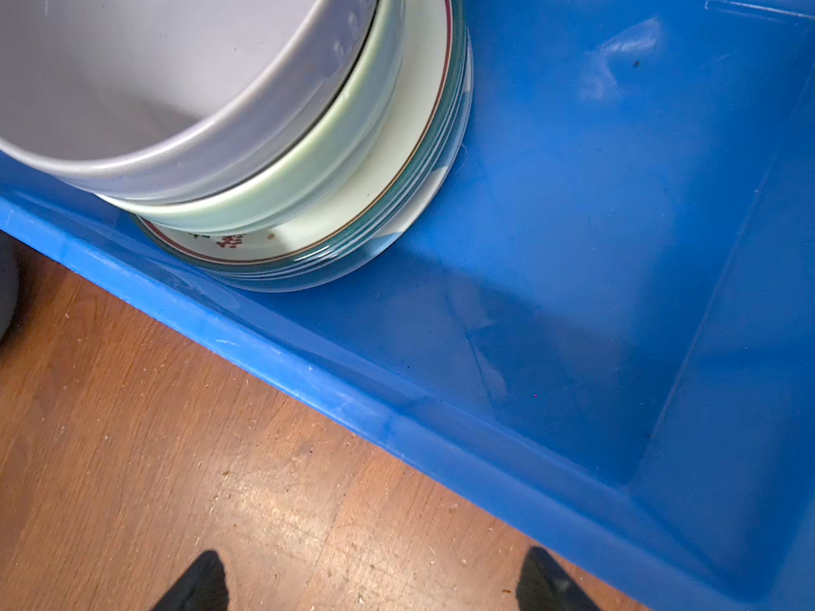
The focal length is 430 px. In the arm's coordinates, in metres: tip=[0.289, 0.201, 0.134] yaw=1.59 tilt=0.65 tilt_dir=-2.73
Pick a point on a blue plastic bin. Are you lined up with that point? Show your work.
Blue plastic bin: pixel (646, 341)
Where the gripper would land if lowered vertically: (436, 468)
Error right in the image ≈ 0.097 m
Error up in the image ≈ 0.057 m
Image right, in the arm's axes = (cos(yaw), sin(yaw)) = (cos(1.59), sin(1.59)) = (-0.019, 1.000)
Image up, in the arm's axes = (-sin(yaw), cos(yaw)) = (-1.000, -0.019)
Move = error right × image right + error up × image up = 0.097 × (-0.019, 1.000) + 0.057 × (-1.000, -0.019) = (-0.059, 0.096) m
New position = tip + move = (0.289, 0.201) + (-0.059, 0.096) = (0.230, 0.297) m
Distance to move = √((-0.059)² + 0.096²) = 0.113 m
Lined up (within 0.02 m)? 0.113 ≥ 0.02, so no
